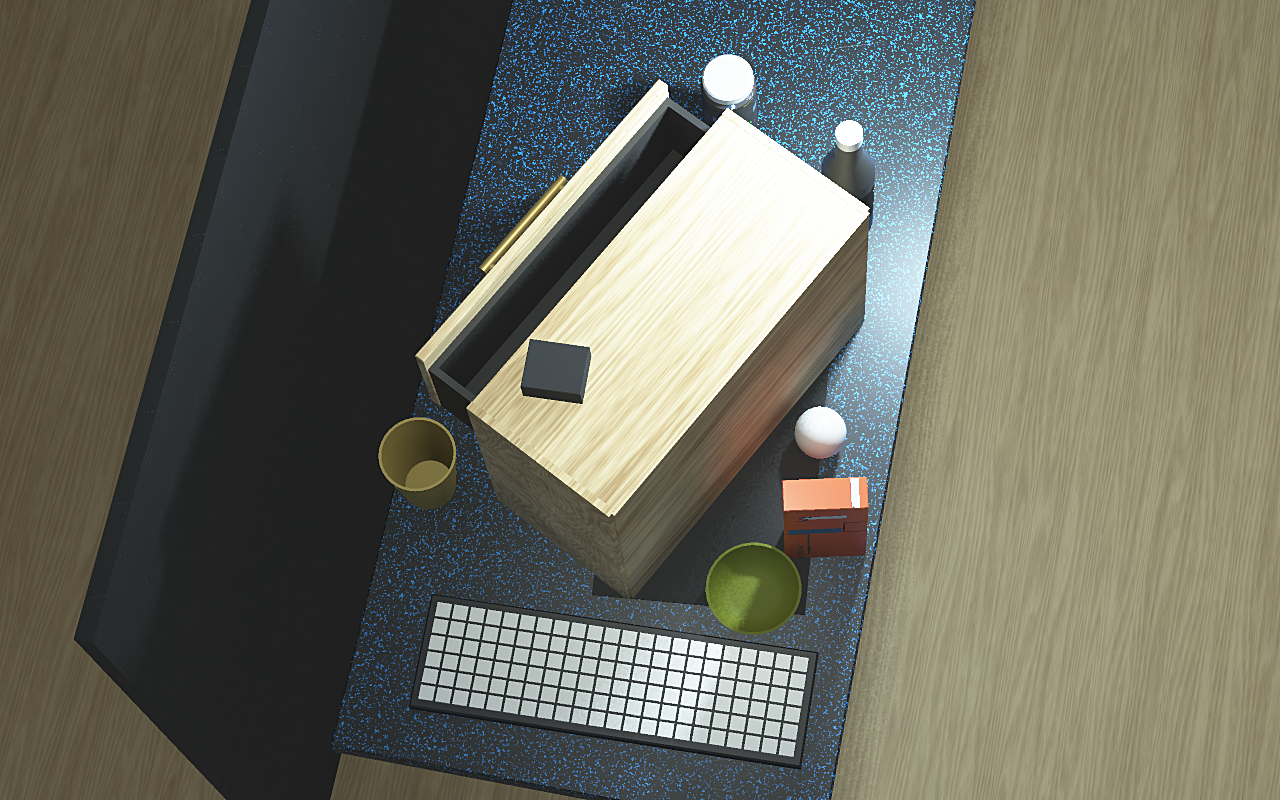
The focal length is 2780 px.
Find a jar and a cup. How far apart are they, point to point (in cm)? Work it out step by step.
Jar: pixel (728, 89), depth ≈ 315.8 cm
Cup: pixel (420, 461), depth ≈ 315.4 cm
Gap across the image ≈ 54.8 cm
Depth gap = 315.8 − 315.4 = 0.4 cm
Distance = √(gap across the image² + depth gap²) = √(54.8² + 0.4²) = 54.8 cm
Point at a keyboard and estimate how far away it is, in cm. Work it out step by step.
Location: (615, 681)
Opposite edges: (420, 650), (809, 710)
Size in pixels = √((809 − 420)² + (710 − 650)²) = 394 px
Actual size ≈ 43.2 cm
Distance = focal length × actual size / size in pixels = 2780 × 43.2 / 394 = 304.8 cm
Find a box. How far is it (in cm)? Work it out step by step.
Location: (825, 517)
Opposite edges: (783, 519), (867, 516)
Size in pixels = √((867 − 783)² + (519 − 516)²) = 84 px
Actual size ≈ 8.9 cm
Distance = focal length × actual size / size in pixels = 2780 × 8.9 / 84 = 294.5 cm
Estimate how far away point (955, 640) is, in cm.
400.4
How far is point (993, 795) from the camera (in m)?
3.924
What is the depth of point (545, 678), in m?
3.048
